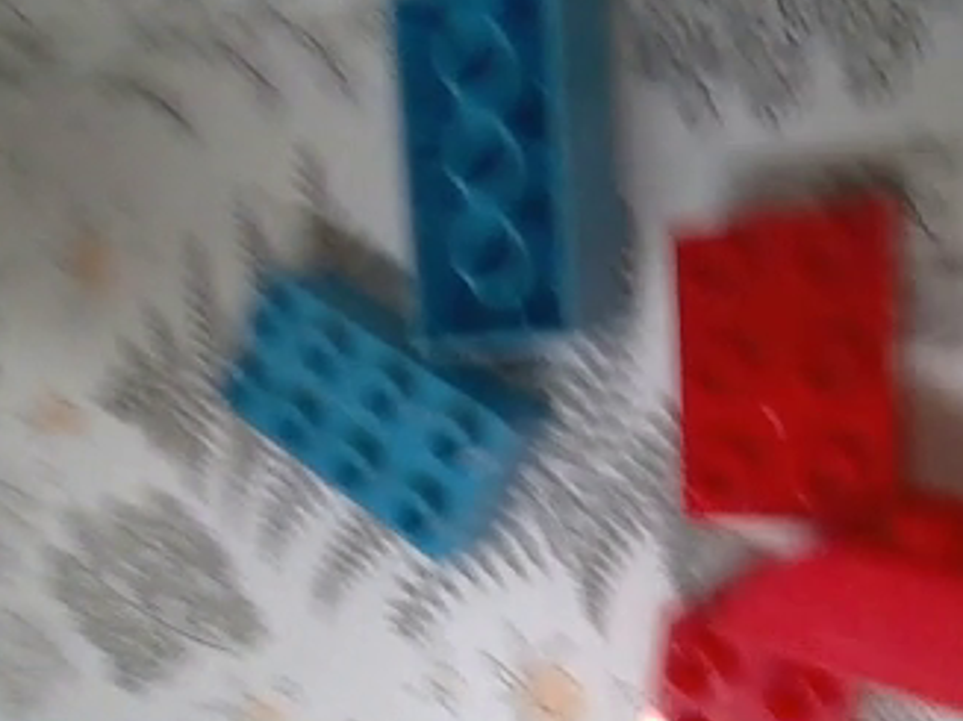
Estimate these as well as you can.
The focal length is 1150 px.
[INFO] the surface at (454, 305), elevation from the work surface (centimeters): 1.8
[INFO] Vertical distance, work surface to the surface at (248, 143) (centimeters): 0.0
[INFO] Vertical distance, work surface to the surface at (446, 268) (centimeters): 1.8
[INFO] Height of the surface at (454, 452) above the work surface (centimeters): 2.0
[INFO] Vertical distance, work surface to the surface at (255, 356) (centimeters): 2.0
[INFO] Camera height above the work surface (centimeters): 20.2
